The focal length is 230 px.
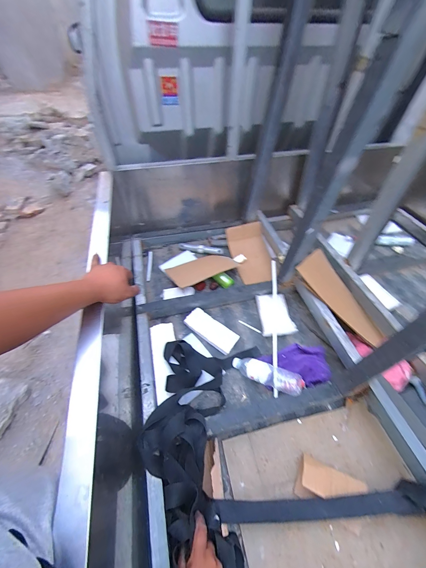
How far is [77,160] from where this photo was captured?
92.31 inches

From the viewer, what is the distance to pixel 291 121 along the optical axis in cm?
103.3

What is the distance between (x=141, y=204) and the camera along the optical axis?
1.09 metres

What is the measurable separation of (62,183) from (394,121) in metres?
2.45

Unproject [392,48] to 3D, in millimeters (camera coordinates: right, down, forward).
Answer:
(333, -437, 435)

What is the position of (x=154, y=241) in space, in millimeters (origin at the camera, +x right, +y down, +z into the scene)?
(-274, -198, 1099)

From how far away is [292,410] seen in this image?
0.67 m

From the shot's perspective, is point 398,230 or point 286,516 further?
point 398,230

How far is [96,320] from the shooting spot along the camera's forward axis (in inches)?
19.15

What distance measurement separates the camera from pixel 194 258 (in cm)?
109.4

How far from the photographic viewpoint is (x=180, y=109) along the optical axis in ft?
3.09

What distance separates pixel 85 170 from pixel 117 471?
258.5 cm

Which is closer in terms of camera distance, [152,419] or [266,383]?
[152,419]

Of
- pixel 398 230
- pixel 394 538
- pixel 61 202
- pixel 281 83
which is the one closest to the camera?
pixel 394 538

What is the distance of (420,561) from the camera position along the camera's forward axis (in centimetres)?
50.8

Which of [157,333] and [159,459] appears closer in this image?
[159,459]

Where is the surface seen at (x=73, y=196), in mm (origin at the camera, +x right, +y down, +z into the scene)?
(-1294, -814, 2167)

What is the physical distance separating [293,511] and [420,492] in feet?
0.92

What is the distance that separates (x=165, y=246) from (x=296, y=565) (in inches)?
42.75

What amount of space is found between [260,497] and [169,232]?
3.242 ft

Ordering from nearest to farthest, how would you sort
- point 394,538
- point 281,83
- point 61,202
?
point 394,538 → point 281,83 → point 61,202

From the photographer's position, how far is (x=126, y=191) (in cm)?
102.1

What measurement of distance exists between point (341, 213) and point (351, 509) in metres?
1.19
